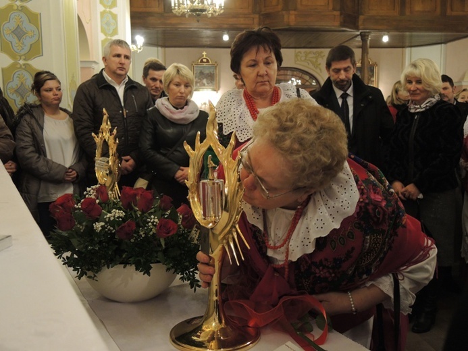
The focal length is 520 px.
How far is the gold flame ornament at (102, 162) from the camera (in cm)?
185.3
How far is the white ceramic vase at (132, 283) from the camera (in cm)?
150.7
